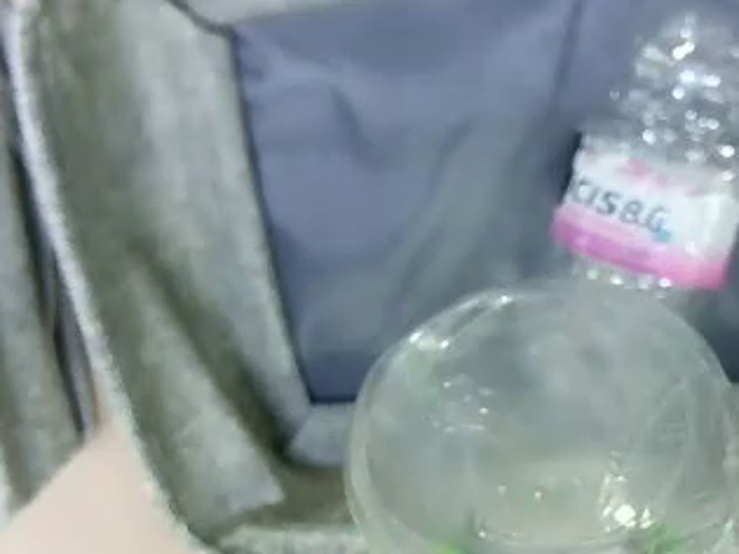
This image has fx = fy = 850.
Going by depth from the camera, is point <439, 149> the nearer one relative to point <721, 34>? nope
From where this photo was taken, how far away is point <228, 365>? That's 32.9 cm.
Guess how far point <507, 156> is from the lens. Point <507, 156> sits about 29.8 cm away.
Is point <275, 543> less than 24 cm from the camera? nope
